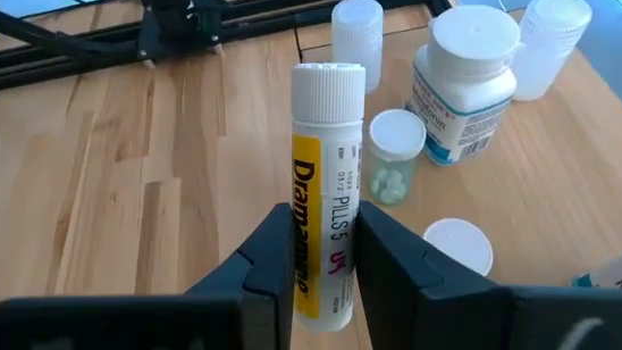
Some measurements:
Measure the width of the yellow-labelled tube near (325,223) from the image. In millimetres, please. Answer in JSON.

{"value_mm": 17}

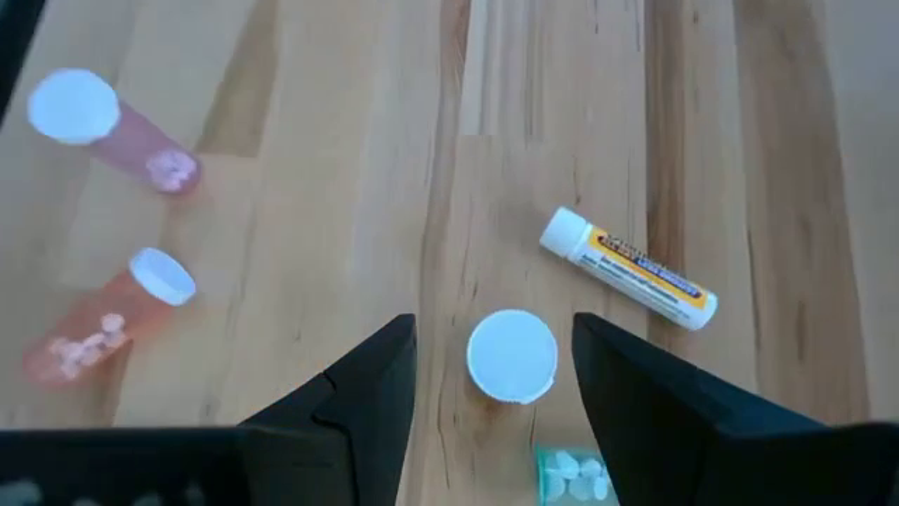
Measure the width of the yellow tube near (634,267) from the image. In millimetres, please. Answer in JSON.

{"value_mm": 18}

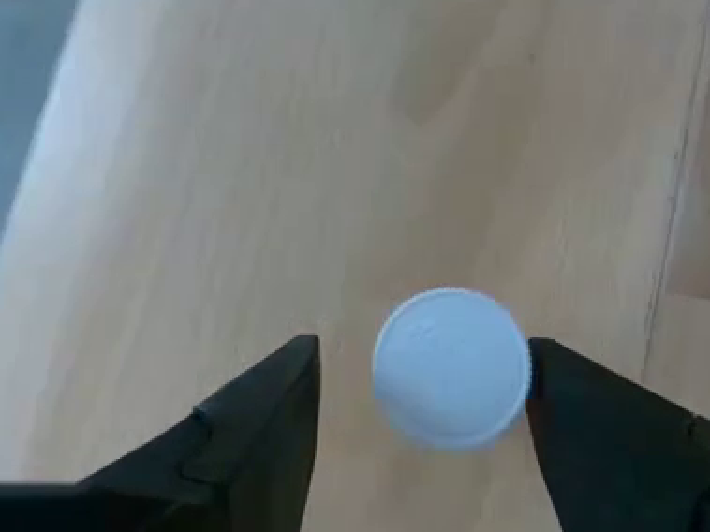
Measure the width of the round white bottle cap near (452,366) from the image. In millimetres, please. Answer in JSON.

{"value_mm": 26}

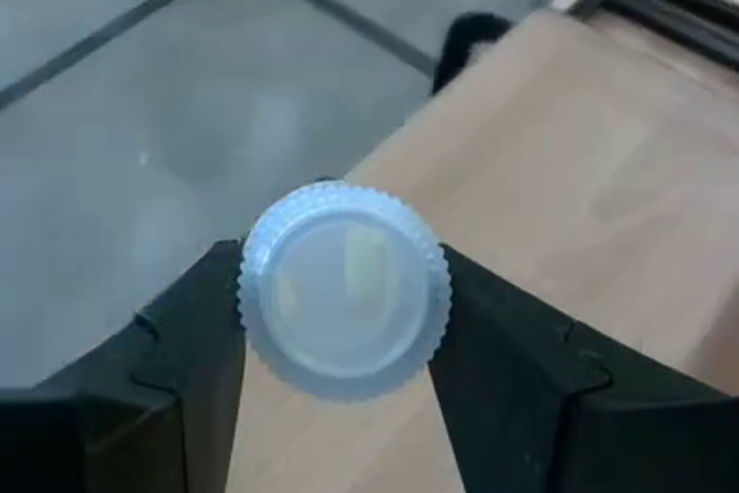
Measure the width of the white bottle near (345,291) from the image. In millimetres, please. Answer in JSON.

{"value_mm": 31}

